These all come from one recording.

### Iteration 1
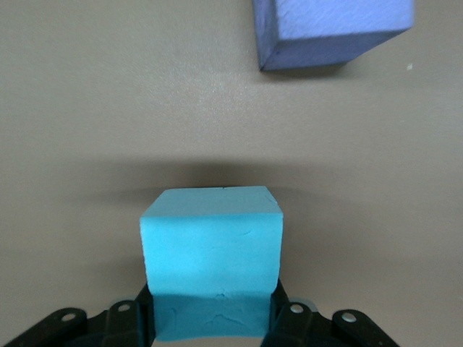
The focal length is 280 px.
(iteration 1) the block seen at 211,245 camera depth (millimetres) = 121
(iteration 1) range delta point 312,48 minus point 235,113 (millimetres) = -47

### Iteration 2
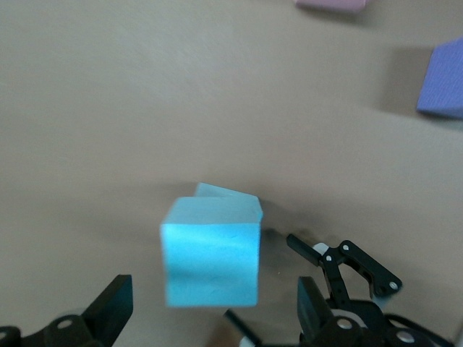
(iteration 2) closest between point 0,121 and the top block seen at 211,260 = top block seen at 211,260
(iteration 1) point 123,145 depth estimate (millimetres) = 184
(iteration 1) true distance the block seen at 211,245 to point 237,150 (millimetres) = 83
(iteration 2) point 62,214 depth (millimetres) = 300
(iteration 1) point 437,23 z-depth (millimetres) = 180
